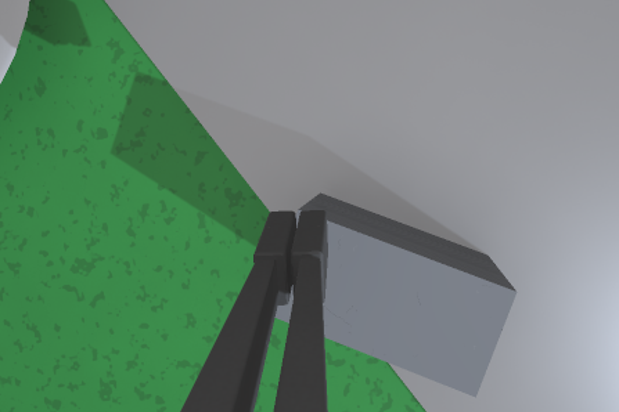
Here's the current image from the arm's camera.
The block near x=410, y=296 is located 1.7 inches from the end effector's fingertips.
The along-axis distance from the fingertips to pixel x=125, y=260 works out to 2.4 inches.
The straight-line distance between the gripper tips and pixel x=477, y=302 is 2.3 inches.
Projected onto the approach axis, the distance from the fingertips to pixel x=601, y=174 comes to 1.9 inches.
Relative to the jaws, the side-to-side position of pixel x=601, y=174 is 4.4 inches right.
